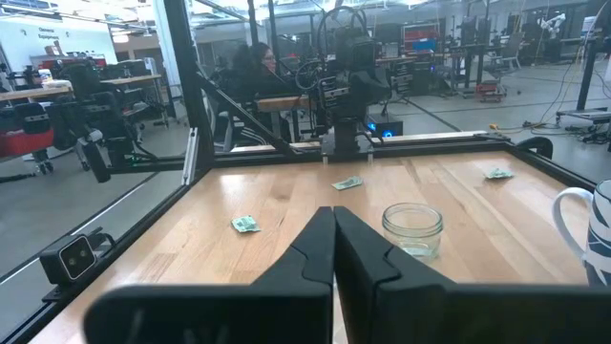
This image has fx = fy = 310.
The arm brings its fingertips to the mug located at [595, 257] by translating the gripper 26.1 centimeters to the right, 12.2 centimeters down and 14.9 centimeters forward.
